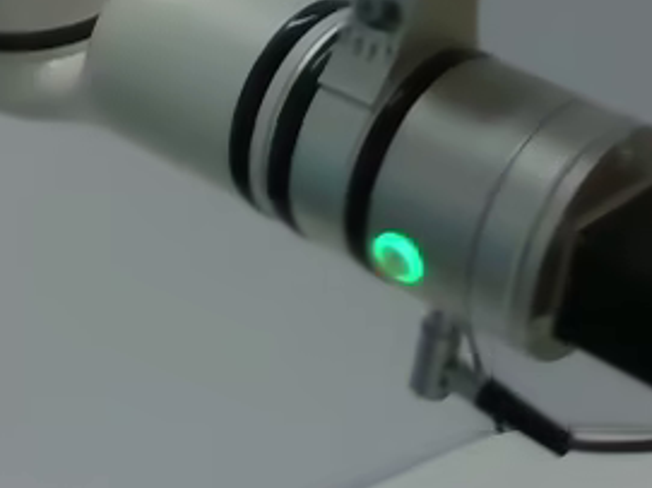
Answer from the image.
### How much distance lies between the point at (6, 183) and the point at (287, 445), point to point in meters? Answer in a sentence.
Taking depth into account, the point at (6, 183) and the point at (287, 445) are 0.244 m apart.

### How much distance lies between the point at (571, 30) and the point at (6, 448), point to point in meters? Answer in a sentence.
Taking depth into account, the point at (571, 30) and the point at (6, 448) are 0.407 m apart.

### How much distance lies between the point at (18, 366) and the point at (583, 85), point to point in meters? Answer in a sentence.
Taking depth into account, the point at (18, 366) and the point at (583, 85) are 0.369 m apart.

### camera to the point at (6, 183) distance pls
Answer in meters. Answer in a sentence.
The range from the camera to the point at (6, 183) is 0.871 m.

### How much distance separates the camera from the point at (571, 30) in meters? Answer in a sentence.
Looking through the camera, the point at (571, 30) is about 0.814 m away.

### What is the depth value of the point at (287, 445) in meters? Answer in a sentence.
The range from the camera to the point at (287, 445) is 0.932 m.

